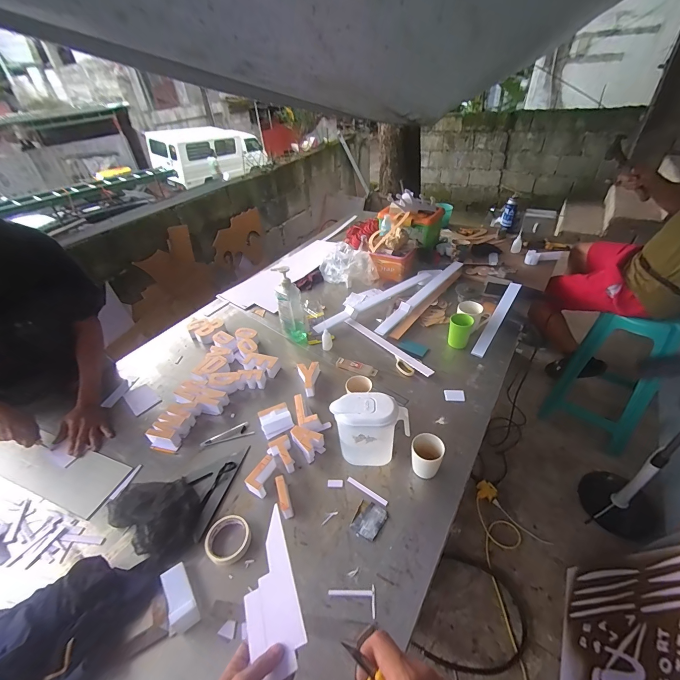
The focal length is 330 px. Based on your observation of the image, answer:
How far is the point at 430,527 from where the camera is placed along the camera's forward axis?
719 mm

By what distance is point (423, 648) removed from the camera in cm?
112.3

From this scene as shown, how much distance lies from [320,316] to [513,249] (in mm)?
1029

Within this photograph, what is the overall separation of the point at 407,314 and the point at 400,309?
0.037m

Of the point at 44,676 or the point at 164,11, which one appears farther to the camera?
the point at 164,11

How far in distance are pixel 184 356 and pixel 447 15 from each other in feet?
5.269

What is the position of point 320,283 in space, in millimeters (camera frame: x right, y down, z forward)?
(-96, -271, 1601)

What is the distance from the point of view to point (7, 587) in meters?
0.704

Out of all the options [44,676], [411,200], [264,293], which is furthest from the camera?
[264,293]

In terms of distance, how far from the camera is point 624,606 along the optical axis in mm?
975

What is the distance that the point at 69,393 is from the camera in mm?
1287

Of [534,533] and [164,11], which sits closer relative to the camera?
[164,11]

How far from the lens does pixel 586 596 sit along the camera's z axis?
1.128 meters

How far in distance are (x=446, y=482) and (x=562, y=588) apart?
2.937ft

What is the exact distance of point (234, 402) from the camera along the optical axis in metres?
1.065

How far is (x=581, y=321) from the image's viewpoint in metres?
1.908

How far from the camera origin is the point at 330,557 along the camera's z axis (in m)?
0.694

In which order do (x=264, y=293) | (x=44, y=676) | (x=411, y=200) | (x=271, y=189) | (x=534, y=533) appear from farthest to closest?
(x=271, y=189), (x=264, y=293), (x=411, y=200), (x=534, y=533), (x=44, y=676)

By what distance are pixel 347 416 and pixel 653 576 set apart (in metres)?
1.046

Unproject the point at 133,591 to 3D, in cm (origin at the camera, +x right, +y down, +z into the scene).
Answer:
(-40.6, 49.6, 65.4)

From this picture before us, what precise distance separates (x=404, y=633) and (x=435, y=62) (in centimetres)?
209.6

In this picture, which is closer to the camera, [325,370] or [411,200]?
[325,370]

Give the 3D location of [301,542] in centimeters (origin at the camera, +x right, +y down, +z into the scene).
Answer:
(-8.2, 43.7, 71.5)
